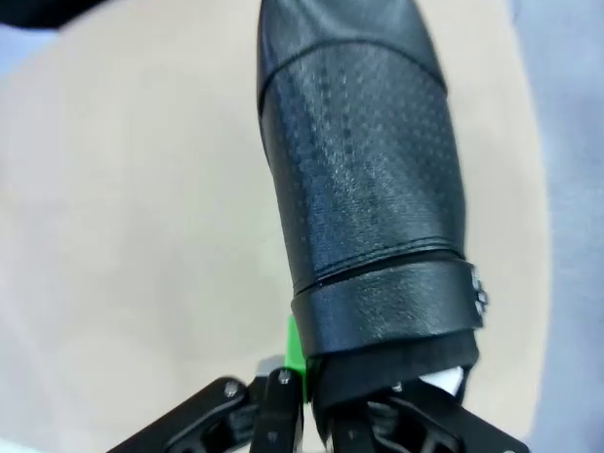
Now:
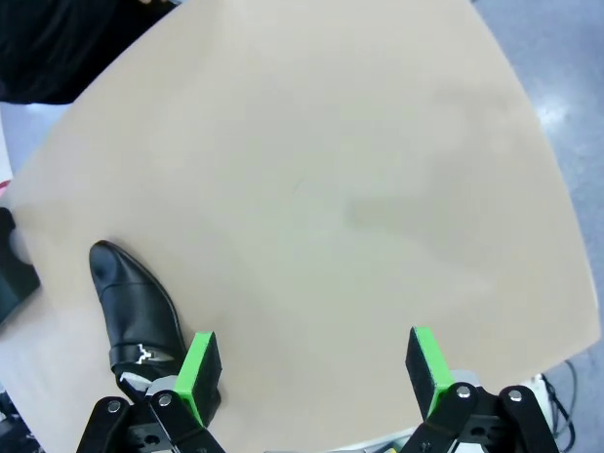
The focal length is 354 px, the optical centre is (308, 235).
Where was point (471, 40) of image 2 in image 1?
[515, 123]
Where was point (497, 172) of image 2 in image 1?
[490, 271]
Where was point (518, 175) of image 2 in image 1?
[509, 278]
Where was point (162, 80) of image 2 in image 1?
[143, 48]
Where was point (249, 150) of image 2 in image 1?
[226, 170]
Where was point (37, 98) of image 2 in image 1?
[4, 19]
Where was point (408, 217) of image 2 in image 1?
hidden
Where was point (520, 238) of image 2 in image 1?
[489, 339]
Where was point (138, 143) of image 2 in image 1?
[95, 117]
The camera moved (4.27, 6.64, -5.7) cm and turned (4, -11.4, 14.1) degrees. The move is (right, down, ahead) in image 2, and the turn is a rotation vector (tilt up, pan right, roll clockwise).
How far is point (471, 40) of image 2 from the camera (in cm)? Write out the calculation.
In image 1: (515, 123)
Lens distortion: too large to triangulate
Estimated depth ≈ 29.8 cm
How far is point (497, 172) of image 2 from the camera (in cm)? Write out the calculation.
In image 1: (490, 271)
Lens distortion: too large to triangulate
Estimated depth ≈ 31.7 cm
